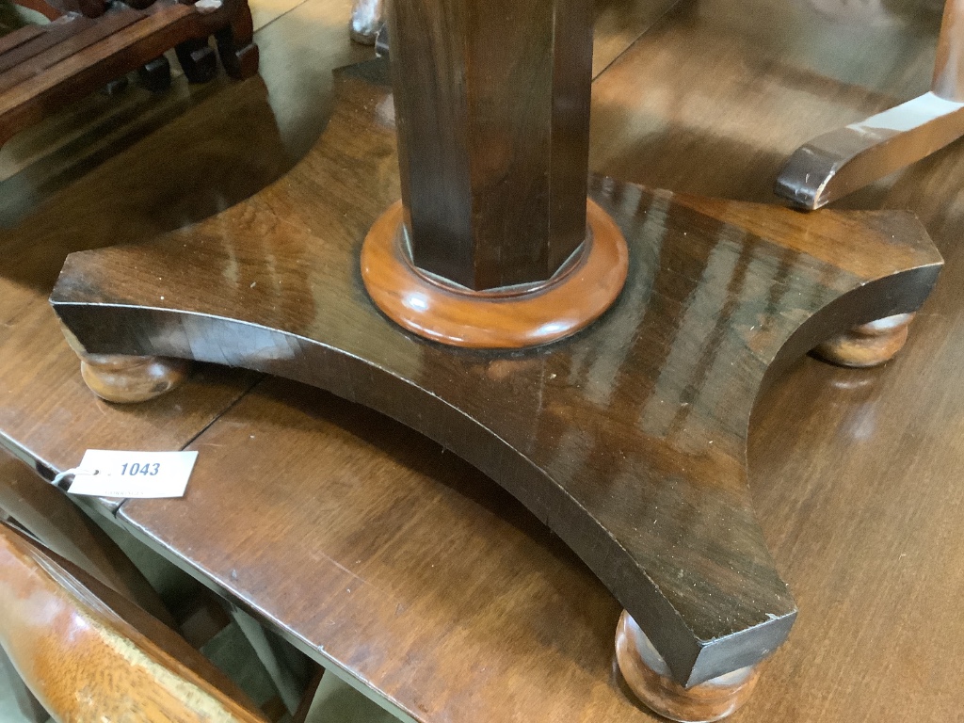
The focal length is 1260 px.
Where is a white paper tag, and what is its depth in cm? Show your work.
Pixel: (133, 473)
Opposite edges: (73, 476), (193, 469)
Size in pixels = √((193 − 73)² + (476 − 469)²) = 120 px
True size ≈ 7.6 cm
Depth = focal length × true size / size in pixels = 1260 × 7.6 / 120 = 79.8 cm
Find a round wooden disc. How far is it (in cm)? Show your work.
Pixel: (494, 305)
Opposite edges: (369, 293), (621, 287)
Size in pixels = √((621 − 369)² + (293 − 287)²) = 252 px
True size ≈ 15.2 cm
Depth = focal length × true size / size in pixels = 1260 × 15.2 / 252 = 76.0 cm
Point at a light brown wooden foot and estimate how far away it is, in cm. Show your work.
Pixel: (127, 373)
Opposite edges: (80, 365), (181, 383)
Size in pixels = √((181 − 80)² + (383 − 365)²) = 103 px
True size ≈ 6.6 cm
Depth = focal length × true size / size in pixels = 1260 × 6.6 / 103 = 80.7 cm
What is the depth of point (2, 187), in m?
1.012
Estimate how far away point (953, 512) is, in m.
0.764
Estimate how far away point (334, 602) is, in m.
0.730
